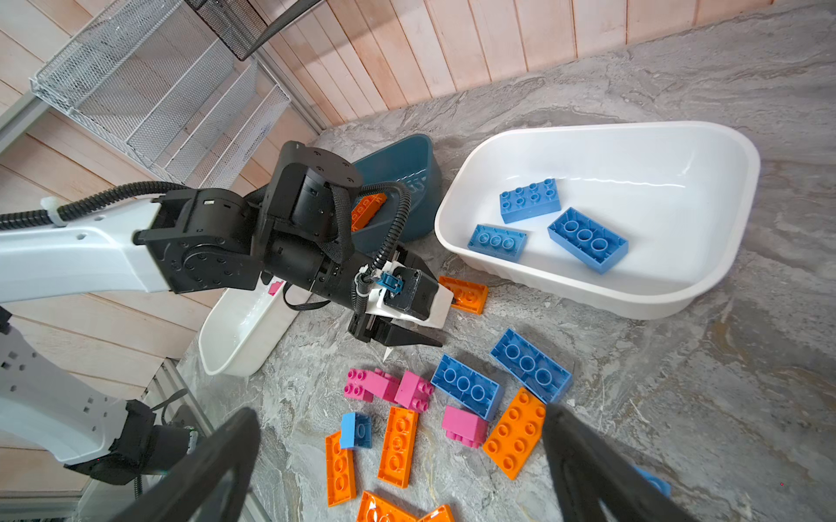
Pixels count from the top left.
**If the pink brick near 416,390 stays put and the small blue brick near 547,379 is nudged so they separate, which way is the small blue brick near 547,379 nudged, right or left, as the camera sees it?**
Right

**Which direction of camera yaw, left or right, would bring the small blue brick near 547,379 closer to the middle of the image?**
Right

